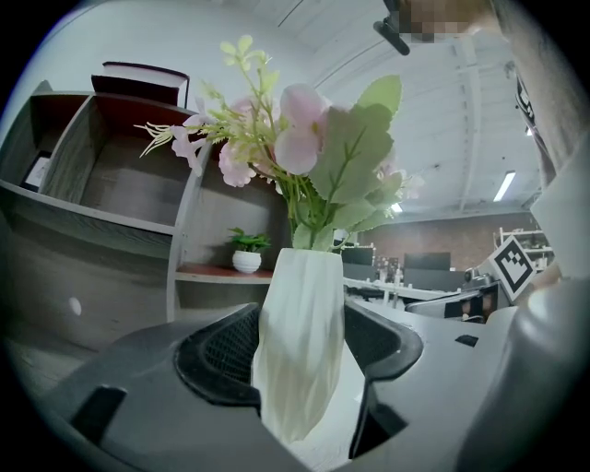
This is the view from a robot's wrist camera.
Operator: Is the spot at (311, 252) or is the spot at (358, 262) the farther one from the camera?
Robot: the spot at (358, 262)
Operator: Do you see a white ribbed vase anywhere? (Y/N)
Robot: Y
